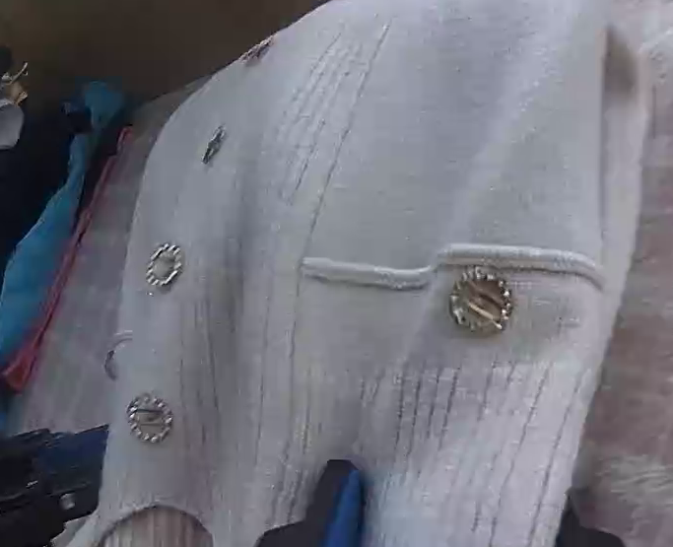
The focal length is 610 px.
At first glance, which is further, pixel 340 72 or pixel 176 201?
pixel 176 201

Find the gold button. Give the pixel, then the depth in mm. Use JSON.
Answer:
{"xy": [480, 300], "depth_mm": 105}

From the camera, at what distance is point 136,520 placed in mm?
149

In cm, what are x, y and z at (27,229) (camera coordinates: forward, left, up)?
(41.4, 23.3, 3.7)

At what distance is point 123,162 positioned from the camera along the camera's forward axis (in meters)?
0.454

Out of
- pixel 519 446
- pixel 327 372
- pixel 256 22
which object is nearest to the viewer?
pixel 519 446

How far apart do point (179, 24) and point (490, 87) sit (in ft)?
0.985

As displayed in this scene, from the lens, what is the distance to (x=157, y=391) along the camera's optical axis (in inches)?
5.84

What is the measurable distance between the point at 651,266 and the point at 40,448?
222mm

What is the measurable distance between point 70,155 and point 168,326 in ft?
1.124

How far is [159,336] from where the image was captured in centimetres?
15.4

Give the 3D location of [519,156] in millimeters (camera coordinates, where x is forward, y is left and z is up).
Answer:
(110, -34, 23)

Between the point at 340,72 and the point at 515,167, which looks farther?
the point at 340,72

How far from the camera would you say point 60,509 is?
0.673 ft

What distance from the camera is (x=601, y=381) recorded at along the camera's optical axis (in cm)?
12.1

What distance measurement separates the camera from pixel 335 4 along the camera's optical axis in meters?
0.162

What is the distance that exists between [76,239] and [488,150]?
0.399 meters

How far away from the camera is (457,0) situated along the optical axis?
0.137m
